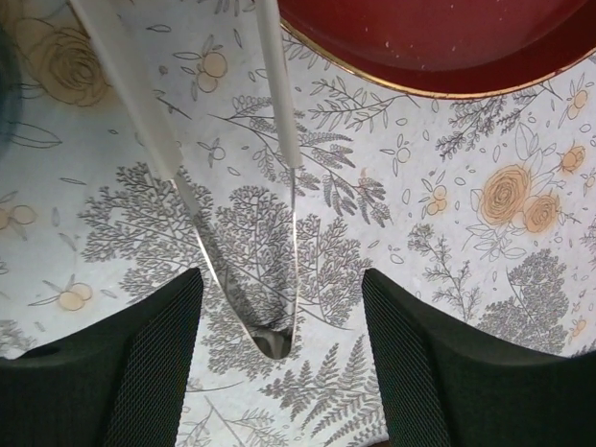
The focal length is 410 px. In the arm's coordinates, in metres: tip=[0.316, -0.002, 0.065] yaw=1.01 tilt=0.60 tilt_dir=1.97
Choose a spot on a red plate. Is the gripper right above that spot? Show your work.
Red plate: at (439, 41)
Spot straight below the gripper: (242, 218)
Gap right in the picture ≈ 0.097 m
Gap up in the picture ≈ 0.079 m
Picture right, in the arm's axes = (cos(yaw), sin(yaw)) = (cos(1.01), sin(1.01)) = (0.532, 0.847)
Picture up, in the arm's axes = (-sin(yaw), cos(yaw)) = (-0.847, 0.532)
Move = gap right × picture right + gap up × picture up = 0.097 × (0.532, 0.847) + 0.079 × (-0.847, 0.532) = (-0.015, 0.124) m
Goal = tip + move = (0.316, -0.002) + (-0.015, 0.124) = (0.301, 0.122) m
Distance to move = √((-0.015)² + 0.124²) = 0.125 m
Lined up (within 0.02 m)? 0.125 ≥ 0.02, so no
